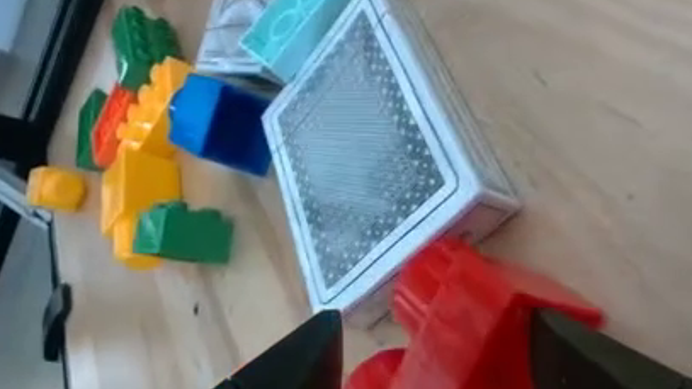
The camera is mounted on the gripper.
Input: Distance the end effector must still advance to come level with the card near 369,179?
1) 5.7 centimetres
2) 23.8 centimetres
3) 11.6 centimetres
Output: 1
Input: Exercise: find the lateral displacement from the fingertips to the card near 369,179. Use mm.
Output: Left by 14 millimetres
